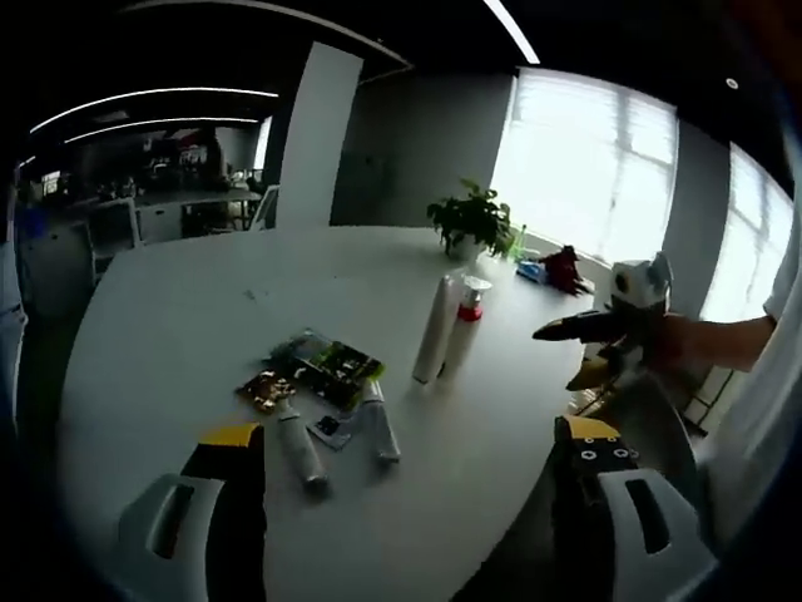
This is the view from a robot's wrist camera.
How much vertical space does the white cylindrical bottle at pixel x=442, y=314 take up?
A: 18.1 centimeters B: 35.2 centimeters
A
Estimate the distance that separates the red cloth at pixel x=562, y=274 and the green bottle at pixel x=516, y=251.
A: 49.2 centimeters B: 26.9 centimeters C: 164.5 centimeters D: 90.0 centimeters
A
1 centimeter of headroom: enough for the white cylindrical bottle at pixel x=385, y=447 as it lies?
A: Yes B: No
B
